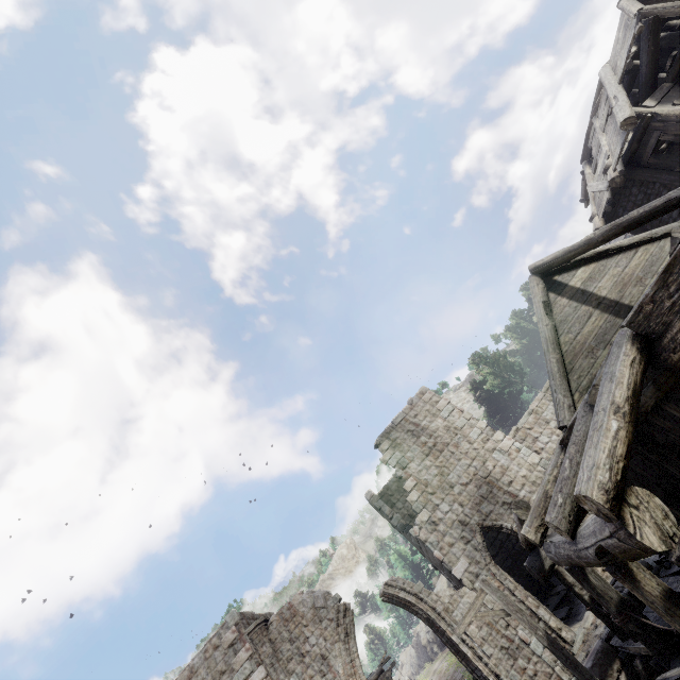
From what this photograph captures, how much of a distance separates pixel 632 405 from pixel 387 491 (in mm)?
18675

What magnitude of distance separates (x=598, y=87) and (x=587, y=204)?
707cm

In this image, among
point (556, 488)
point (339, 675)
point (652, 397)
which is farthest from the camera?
point (339, 675)

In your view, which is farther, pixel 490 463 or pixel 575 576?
pixel 490 463

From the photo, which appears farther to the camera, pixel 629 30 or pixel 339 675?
pixel 629 30

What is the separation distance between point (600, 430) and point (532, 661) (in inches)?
475

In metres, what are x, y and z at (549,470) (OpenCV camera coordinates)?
(4.86, 3.01, 7.87)

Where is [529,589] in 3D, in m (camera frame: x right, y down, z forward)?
(9.08, 11.93, 16.28)

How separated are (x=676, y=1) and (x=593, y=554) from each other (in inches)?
771

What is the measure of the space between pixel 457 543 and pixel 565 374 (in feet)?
28.2

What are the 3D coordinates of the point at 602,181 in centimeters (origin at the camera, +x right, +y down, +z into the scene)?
(1250, -755, 1616)

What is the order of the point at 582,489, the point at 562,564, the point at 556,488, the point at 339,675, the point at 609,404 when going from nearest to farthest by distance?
1. the point at 582,489
2. the point at 609,404
3. the point at 556,488
4. the point at 562,564
5. the point at 339,675

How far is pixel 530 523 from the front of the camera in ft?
24.1

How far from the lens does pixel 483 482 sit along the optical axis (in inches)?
577

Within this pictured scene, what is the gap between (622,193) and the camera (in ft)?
51.0

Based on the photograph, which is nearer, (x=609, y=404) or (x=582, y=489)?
(x=582, y=489)

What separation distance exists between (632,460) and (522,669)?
9454mm

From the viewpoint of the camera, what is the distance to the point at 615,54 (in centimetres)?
1551

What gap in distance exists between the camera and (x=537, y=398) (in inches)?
686

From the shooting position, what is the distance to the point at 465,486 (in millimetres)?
14766

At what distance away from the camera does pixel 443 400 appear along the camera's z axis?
17.5m

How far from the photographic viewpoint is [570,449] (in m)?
6.09

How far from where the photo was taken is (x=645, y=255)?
1059 cm
